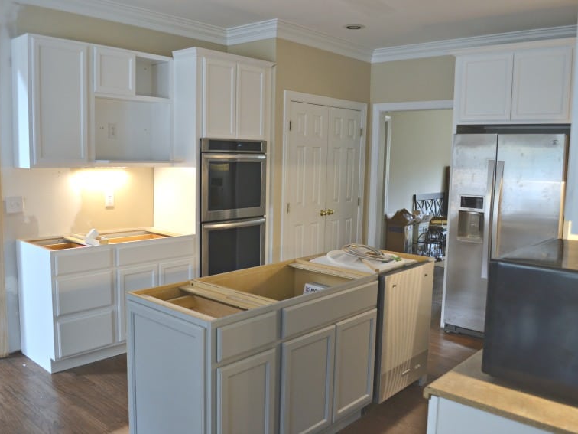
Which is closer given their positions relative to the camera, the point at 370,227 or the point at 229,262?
the point at 229,262

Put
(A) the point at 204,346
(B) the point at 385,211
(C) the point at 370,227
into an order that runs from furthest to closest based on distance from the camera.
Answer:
1. (B) the point at 385,211
2. (C) the point at 370,227
3. (A) the point at 204,346

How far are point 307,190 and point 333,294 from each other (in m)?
2.54

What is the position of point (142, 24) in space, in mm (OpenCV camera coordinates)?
(-1165, -1527, 4286)

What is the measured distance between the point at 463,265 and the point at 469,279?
0.12m

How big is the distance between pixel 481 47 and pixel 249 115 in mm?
1977

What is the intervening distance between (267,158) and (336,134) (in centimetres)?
103

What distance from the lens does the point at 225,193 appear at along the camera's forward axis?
445 centimetres

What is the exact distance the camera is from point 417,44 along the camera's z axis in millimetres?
5264

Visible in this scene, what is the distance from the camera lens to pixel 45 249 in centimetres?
356

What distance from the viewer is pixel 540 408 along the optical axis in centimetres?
151

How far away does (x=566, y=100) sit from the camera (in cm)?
401

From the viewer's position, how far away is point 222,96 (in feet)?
14.3

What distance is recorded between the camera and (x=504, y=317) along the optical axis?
5.13 ft

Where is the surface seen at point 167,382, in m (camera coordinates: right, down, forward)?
(-0.53, 0.72, 2.34)

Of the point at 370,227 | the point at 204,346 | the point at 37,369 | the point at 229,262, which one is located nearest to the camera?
the point at 204,346

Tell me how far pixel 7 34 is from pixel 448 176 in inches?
299

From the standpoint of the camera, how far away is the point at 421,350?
11.6ft

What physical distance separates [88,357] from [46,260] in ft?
2.60

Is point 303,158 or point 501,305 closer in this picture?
point 501,305

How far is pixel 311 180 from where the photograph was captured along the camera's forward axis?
17.2 ft

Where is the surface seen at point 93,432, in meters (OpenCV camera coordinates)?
(-1.07, 1.17, 2.94)
